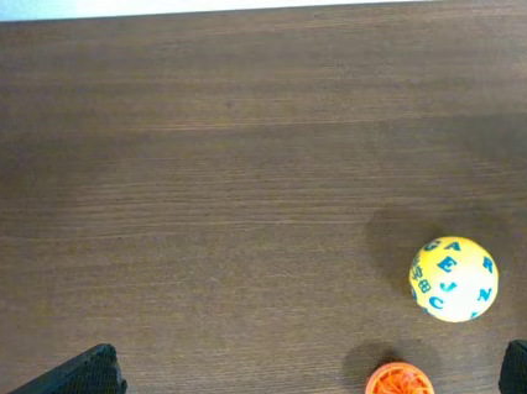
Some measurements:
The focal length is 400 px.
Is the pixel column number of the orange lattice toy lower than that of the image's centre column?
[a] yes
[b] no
b

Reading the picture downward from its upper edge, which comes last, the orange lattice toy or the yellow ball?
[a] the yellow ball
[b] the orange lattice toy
b

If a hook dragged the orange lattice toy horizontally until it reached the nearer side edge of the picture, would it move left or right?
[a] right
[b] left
a

